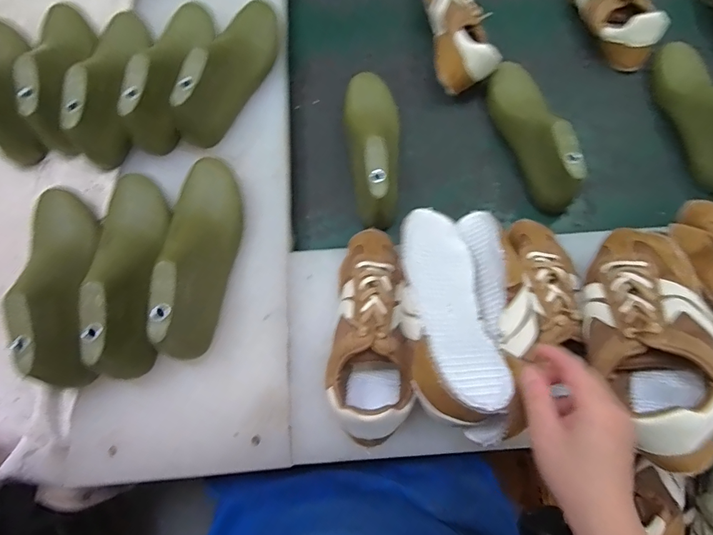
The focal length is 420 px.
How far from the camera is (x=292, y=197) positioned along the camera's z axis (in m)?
0.583

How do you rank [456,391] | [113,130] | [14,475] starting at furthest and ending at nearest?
[113,130], [14,475], [456,391]

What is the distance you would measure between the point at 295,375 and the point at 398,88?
470mm

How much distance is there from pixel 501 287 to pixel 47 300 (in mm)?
469

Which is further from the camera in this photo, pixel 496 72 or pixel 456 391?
pixel 496 72

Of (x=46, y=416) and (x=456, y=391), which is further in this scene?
(x=46, y=416)

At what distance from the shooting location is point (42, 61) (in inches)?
20.86

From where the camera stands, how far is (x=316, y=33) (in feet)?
2.265

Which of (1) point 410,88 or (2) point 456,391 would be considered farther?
(1) point 410,88

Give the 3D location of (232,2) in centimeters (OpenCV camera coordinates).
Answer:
(-20.5, -43.7, 69.0)

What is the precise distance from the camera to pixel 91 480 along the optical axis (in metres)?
0.447

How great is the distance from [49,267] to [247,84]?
335 millimetres

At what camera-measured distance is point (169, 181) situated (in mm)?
548

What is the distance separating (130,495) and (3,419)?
17.54 inches

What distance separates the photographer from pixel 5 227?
1.737 feet

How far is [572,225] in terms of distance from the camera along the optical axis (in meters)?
0.580

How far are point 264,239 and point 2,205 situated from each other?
1.136ft

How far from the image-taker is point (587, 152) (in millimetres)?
630

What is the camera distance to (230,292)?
0.494m

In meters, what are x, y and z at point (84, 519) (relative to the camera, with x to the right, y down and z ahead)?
(-0.500, 0.462, 0.770)

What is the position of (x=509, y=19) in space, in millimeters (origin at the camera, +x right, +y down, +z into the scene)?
(262, -423, 712)

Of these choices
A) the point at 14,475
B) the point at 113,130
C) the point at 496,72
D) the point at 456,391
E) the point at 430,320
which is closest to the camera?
the point at 456,391

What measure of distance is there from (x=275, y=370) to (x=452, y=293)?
0.721ft
